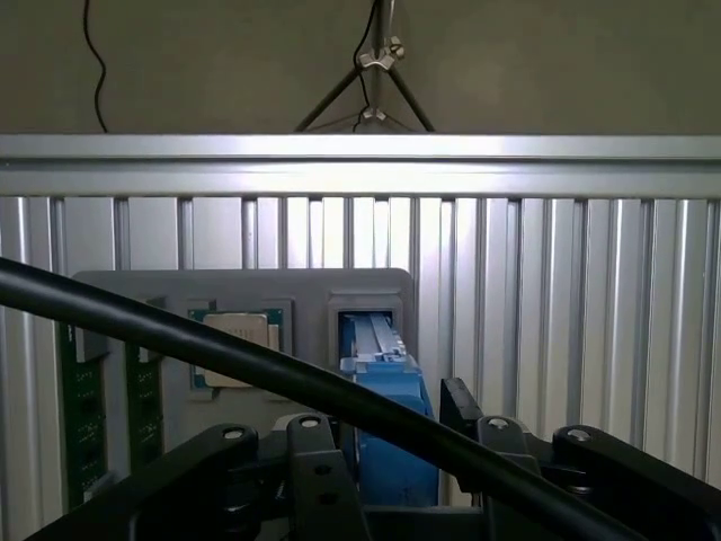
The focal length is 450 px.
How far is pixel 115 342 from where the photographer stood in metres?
0.261

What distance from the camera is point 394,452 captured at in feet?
0.355

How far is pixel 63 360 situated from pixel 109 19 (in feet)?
3.857

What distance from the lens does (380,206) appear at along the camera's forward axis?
26.9 cm

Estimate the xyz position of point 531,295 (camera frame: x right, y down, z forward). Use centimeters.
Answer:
(10.4, 1.3, 27.0)

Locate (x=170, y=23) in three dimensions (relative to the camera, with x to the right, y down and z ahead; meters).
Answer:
(-0.467, -0.622, 1.081)

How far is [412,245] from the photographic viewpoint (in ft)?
0.883

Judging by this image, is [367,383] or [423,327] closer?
[367,383]

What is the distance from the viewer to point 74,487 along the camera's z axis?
243 mm

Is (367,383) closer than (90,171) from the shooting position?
Yes

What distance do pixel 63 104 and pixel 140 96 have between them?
19.5 centimetres

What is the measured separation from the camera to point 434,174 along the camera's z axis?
0.267 metres

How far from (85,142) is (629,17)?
1323mm

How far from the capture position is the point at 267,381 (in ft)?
0.261

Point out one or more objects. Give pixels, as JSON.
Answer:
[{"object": "thick black cable", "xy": [282, 365]}]

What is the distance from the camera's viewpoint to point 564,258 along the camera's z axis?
26.9 centimetres

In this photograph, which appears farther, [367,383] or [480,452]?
[367,383]

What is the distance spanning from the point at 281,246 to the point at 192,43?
104.9 cm
